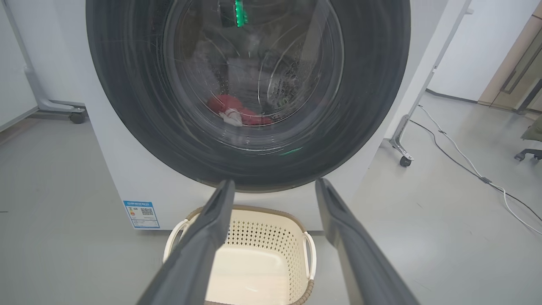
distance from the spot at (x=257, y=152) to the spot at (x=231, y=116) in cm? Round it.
About 9cm
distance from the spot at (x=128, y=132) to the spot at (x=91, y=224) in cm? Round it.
About 27cm
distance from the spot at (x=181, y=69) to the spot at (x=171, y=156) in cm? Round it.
About 16cm
